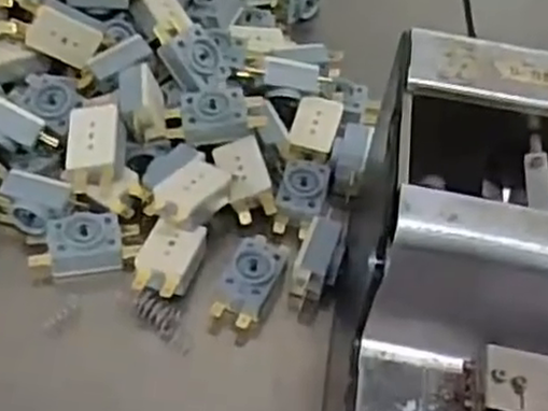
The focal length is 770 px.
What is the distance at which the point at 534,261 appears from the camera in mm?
260

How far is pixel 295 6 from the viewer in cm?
56.1

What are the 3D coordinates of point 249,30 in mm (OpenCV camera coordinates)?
(-17, -118, 518)

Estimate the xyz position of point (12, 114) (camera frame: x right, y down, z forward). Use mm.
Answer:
(-141, -49, 414)

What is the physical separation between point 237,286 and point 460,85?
154mm

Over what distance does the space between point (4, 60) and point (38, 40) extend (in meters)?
0.023

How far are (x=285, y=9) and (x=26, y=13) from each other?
0.636ft

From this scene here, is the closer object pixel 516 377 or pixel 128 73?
pixel 516 377

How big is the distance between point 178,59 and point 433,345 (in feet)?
0.777

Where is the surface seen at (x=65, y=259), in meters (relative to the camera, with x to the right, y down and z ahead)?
(-0.108, 0.028, 0.398)

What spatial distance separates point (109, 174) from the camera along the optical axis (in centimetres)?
41.0

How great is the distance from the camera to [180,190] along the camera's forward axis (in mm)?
408

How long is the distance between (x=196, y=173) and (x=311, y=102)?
3.91 inches

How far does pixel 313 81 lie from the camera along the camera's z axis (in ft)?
1.560

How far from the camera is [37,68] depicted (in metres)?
0.461

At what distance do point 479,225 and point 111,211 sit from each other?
0.223 meters

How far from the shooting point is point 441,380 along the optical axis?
295 millimetres

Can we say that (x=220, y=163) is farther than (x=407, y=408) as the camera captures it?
Yes

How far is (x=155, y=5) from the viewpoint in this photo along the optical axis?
1.550ft

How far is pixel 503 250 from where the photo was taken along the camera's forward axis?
261mm

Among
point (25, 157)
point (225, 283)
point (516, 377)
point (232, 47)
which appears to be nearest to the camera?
point (516, 377)

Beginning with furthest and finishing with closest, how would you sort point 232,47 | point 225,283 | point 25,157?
point 232,47
point 25,157
point 225,283

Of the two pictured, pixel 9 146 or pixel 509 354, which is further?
pixel 9 146
